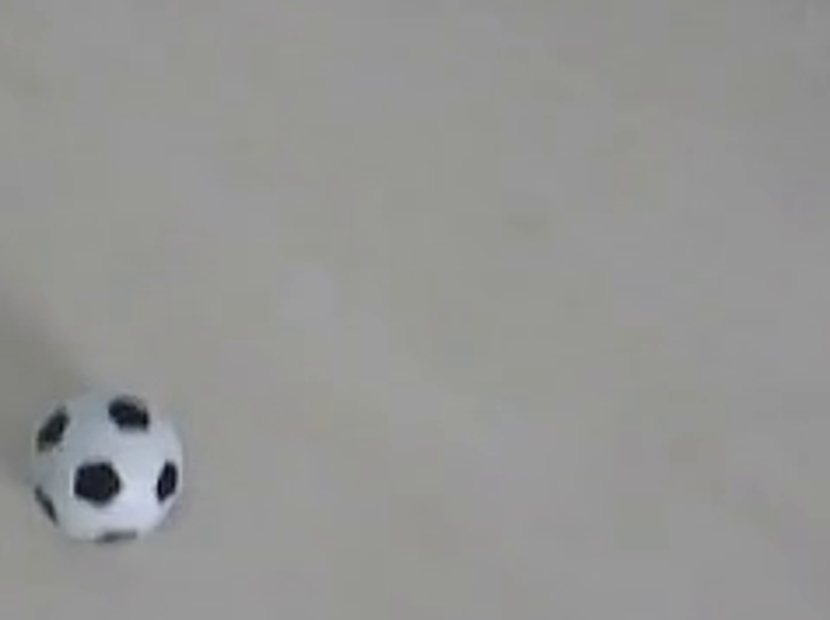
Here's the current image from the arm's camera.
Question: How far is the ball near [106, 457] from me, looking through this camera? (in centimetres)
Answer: Estimated at 40.1 centimetres.

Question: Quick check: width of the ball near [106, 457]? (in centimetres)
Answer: Something like 3.4 centimetres.

